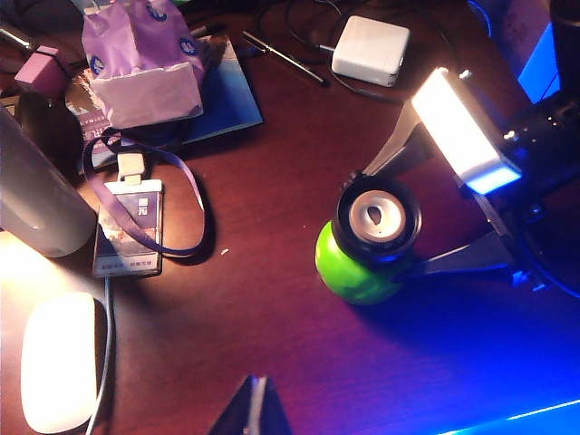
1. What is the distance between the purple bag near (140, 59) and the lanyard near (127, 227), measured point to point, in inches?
roughly 6.3 inches
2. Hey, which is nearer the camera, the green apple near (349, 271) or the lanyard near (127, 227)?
the green apple
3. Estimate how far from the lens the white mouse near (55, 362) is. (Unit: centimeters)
roughly 34.1 centimeters
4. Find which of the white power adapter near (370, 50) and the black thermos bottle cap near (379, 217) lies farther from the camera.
the white power adapter
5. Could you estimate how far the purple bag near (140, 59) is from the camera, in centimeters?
roughly 39.3 centimeters
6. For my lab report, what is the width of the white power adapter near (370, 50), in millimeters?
roughly 79 millimeters
